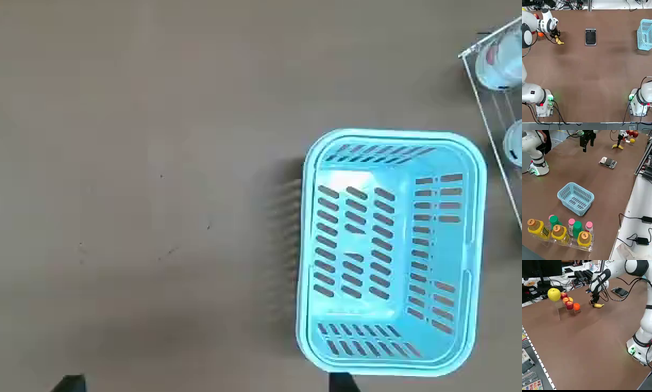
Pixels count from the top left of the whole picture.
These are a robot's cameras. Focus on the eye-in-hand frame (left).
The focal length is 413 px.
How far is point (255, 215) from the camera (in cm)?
60.3
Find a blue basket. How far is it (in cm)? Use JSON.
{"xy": [391, 250], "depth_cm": 60.3}
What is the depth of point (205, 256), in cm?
60.7
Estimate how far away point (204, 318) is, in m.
0.613
